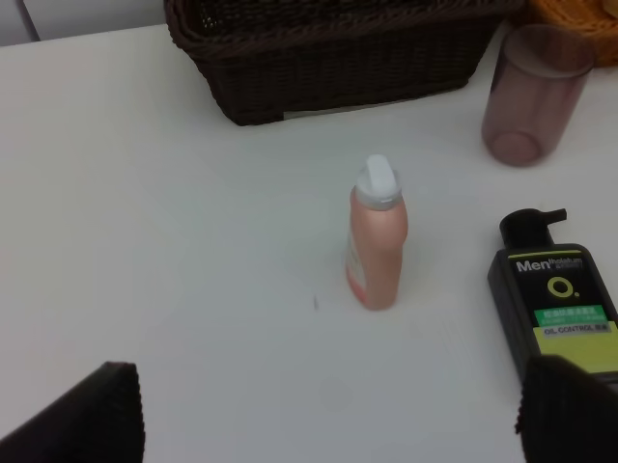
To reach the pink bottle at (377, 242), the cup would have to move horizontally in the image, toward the left.
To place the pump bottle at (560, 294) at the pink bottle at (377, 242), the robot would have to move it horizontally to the left in the image.
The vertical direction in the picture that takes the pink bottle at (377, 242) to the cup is up.
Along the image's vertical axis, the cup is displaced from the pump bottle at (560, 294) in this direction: up.
